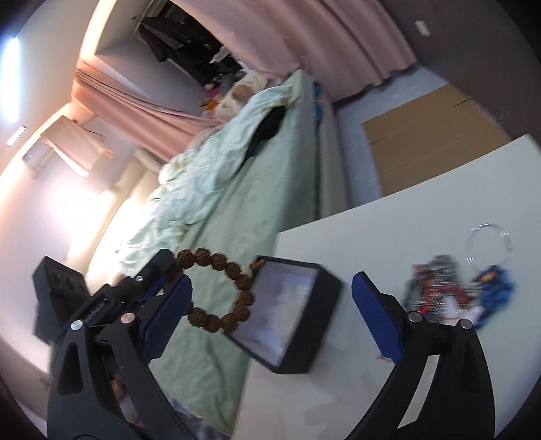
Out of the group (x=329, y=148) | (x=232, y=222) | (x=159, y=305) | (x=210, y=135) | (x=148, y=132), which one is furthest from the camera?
(x=148, y=132)

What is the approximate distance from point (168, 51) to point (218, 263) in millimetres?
2297

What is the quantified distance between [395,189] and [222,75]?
251.4 centimetres

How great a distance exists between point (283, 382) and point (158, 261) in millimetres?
202

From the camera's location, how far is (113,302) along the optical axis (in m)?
0.113

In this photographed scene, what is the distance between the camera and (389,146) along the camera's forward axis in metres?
0.885

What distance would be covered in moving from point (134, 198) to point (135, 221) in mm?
937

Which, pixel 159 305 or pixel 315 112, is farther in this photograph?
pixel 315 112

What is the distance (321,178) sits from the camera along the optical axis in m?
0.675

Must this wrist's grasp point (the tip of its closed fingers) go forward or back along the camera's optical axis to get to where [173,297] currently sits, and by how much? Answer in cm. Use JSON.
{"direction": "back", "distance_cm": 4.3}

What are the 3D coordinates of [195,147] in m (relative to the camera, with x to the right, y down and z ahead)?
(-0.551, -0.512, 1.403)

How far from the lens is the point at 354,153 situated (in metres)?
1.058

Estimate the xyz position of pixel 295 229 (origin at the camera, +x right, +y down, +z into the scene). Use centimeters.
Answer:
(4.0, 2.1, 34.7)

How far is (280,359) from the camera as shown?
0.165 m

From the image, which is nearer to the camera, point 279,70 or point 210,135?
point 279,70

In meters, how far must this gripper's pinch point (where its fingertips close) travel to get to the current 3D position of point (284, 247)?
0.214

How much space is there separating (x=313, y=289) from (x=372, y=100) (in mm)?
1505

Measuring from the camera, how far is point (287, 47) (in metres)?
1.095

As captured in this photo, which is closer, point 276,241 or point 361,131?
point 276,241

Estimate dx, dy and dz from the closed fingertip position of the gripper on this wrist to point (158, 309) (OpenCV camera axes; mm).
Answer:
(-49, 3, -55)

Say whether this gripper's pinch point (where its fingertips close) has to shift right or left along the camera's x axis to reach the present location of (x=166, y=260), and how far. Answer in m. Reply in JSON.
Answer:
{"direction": "left", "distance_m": 0.095}

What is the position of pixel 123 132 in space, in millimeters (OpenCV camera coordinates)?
(-1767, -1019, 1883)

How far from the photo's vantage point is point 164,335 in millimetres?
73

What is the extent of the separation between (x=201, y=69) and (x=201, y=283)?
2.170m

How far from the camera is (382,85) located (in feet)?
3.909

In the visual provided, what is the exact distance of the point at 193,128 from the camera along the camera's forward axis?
1.807 meters

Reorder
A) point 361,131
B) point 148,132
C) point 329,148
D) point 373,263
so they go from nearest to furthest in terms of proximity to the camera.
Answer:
point 373,263 → point 329,148 → point 361,131 → point 148,132
